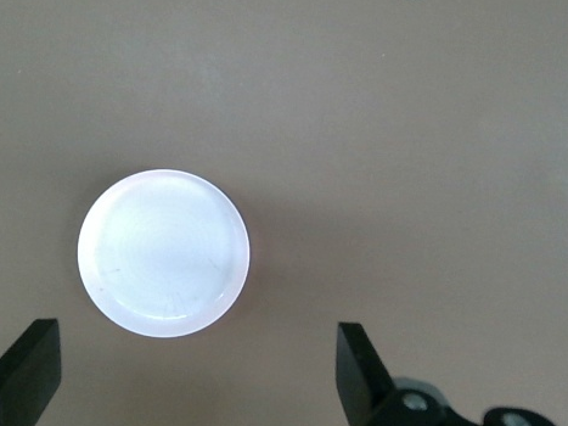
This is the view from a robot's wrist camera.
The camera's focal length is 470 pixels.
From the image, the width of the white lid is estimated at 184 millimeters.
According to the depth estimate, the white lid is 519 millimeters from the camera.
